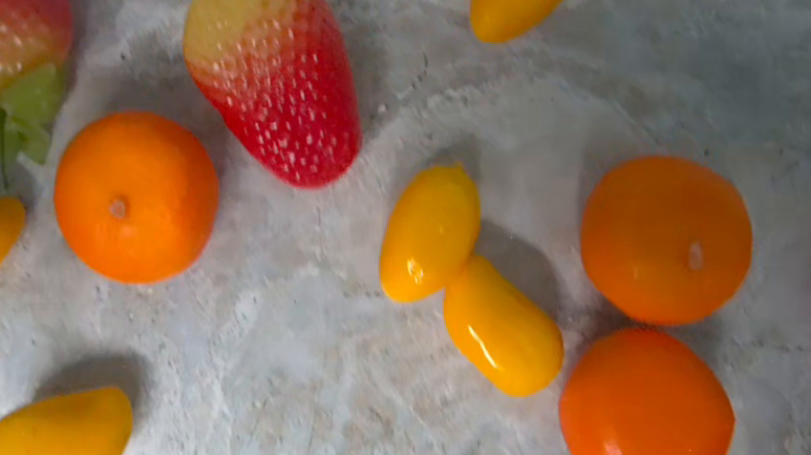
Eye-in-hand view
Operator: Give me the direct distance from the red strawberry at (265, 46) to the tangerine at (138, 176). No need to be exact.
Robot: About 4 cm
Operator: Let's figure out how wide the tangerine at (138, 176) is. No need to be exact.
Robot: About 4 cm
Operator: please estimate depth for the red strawberry at (265, 46)
No need to be exact.
Robot: About 16 cm
